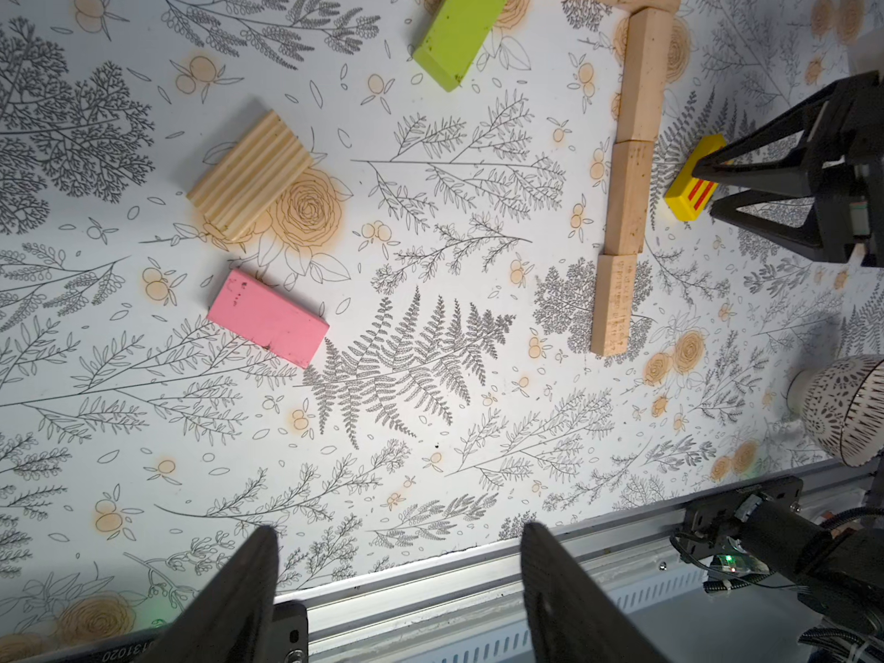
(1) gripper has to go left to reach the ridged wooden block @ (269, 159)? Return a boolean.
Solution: True
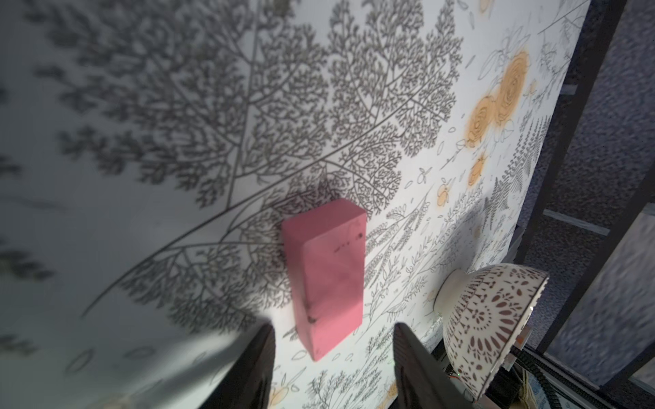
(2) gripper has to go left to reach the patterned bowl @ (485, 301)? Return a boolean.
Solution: False
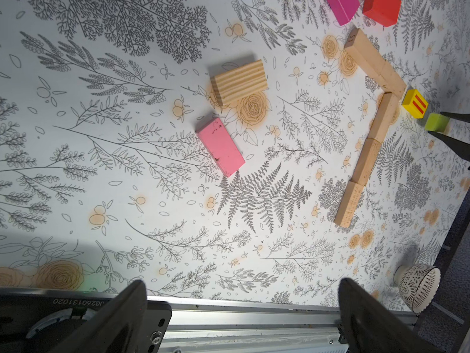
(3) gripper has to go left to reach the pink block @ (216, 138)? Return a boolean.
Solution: True
